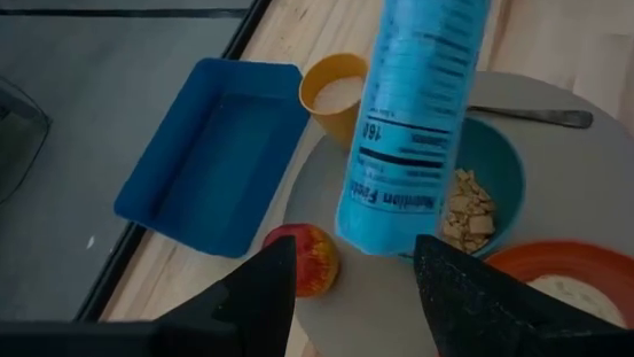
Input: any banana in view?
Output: No, no banana.
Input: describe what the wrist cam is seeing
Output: Black gripper fingers near a light blue container with an upside-down nutrition label, over a table with a red and yellow apple, a yellow cup, a teal bowl of cereal-like pieces, an orange-red dish and an empty blue tray.
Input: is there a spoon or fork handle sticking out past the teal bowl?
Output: Yes, a metal utensil handle sticks out to the right of the bowl.
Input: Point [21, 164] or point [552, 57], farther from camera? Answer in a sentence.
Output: Between point [552, 57] and point [21, 164], the one that lies farther from the camera is point [21, 164].
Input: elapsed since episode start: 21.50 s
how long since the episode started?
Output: 21.50 s
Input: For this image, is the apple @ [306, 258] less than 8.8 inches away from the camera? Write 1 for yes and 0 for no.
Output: 0
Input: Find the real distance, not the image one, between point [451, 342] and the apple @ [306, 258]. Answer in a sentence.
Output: The distance from point [451, 342] to the apple @ [306, 258] is 10.2 inches.
